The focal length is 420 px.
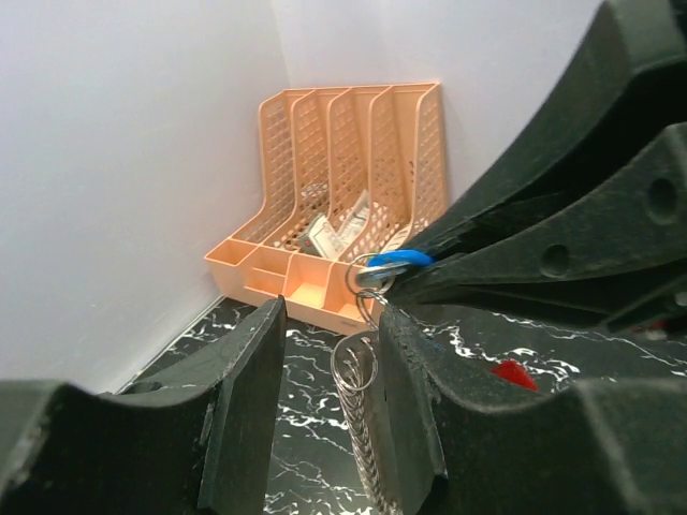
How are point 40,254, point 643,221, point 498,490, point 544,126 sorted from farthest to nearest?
point 40,254
point 544,126
point 643,221
point 498,490

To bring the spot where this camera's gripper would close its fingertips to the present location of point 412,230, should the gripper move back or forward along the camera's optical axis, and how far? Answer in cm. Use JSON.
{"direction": "forward", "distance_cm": 53.2}

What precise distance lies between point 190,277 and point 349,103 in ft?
1.369

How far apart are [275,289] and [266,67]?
423 millimetres

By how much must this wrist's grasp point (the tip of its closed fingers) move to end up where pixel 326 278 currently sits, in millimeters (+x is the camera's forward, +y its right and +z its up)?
(493, -11, -8)

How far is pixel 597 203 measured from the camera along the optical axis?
3.74 inches

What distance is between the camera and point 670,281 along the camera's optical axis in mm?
100

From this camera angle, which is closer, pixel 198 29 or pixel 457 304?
pixel 457 304

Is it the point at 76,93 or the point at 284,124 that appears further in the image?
the point at 284,124

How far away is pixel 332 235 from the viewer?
70.2 centimetres

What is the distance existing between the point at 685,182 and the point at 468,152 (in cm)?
67.4

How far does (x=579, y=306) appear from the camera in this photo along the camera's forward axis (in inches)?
5.11

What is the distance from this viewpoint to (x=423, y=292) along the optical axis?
154 mm

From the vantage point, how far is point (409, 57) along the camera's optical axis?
67.1cm

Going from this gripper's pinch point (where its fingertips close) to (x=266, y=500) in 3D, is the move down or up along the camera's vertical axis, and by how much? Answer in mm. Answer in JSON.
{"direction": "down", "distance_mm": 246}

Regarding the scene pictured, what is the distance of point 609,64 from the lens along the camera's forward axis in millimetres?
89

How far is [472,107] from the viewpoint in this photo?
0.662m

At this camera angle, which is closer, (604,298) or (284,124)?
(604,298)

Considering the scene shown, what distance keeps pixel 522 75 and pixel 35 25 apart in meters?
0.639

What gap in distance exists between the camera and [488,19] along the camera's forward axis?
57.9 centimetres

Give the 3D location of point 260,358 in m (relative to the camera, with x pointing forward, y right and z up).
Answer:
(0.102, -0.018, -0.024)

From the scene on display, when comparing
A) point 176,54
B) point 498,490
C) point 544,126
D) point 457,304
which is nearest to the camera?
point 498,490

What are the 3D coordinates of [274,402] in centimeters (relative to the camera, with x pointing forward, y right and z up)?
(12.5, -1.8, -4.2)

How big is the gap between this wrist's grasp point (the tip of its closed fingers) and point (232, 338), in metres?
0.050

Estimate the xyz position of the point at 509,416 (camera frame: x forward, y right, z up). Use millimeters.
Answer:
(43, 18, -16)

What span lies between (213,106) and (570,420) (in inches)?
30.52

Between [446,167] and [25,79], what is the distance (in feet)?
2.051
